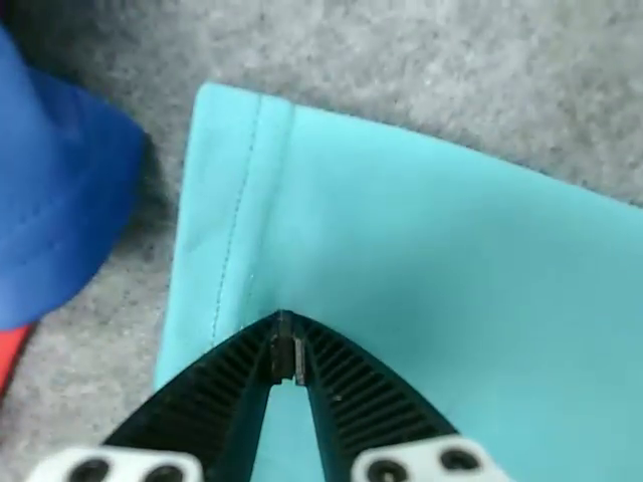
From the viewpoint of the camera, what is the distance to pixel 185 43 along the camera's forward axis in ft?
0.32

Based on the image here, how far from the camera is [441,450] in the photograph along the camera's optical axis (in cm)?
7.5

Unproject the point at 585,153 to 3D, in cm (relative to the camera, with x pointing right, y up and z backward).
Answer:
(6.3, 1.9, -10.6)

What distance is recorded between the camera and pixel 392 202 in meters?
0.11

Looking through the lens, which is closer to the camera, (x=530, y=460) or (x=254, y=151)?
(x=254, y=151)

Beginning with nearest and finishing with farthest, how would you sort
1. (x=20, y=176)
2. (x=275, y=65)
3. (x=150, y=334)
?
1. (x=20, y=176)
2. (x=275, y=65)
3. (x=150, y=334)

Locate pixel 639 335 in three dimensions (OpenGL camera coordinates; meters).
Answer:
(0.088, -0.027, -0.122)

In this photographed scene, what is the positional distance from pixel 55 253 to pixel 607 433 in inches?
6.01

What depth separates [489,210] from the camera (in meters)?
0.11

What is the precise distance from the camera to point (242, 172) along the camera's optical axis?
0.348 feet

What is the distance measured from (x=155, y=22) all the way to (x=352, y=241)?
0.07 m

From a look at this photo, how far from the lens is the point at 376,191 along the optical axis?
108mm

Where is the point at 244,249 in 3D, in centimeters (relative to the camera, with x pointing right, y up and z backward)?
(-1.6, -0.3, -11.2)

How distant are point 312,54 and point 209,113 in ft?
0.09

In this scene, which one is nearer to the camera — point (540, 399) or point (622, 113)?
point (622, 113)

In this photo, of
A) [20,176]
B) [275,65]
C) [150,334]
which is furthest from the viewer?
[150,334]

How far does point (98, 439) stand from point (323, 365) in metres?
0.08

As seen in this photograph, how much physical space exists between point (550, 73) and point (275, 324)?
8.5 centimetres

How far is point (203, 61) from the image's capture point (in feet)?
0.33

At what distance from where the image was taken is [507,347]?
0.405 feet

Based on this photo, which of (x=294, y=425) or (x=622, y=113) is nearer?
(x=622, y=113)

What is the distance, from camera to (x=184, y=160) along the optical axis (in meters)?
0.11
